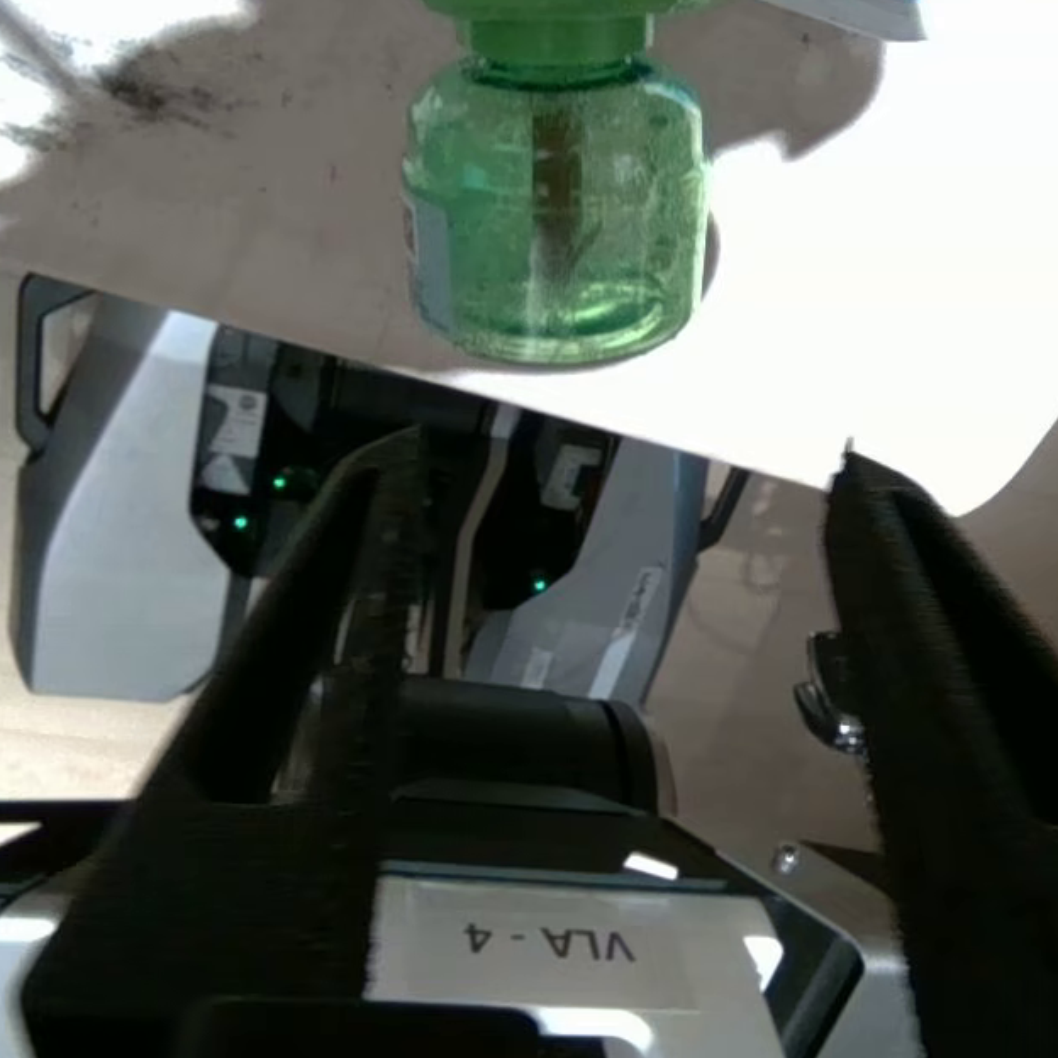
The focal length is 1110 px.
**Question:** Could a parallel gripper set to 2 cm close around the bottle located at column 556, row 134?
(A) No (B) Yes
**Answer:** (A) No

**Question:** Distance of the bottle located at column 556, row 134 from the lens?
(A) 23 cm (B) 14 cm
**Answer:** (B) 14 cm

